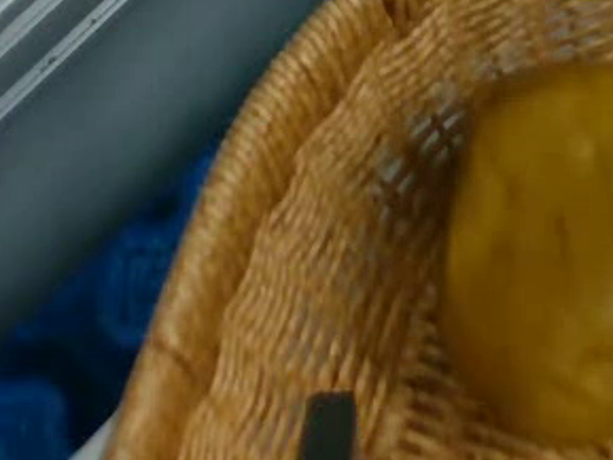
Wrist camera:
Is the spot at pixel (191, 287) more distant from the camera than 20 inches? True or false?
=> false
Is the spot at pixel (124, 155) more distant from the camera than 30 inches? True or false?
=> false
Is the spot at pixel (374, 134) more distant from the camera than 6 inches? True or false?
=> true
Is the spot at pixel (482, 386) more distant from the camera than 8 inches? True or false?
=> true
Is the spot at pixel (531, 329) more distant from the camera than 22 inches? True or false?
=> false
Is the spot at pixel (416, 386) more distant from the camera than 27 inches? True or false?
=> false
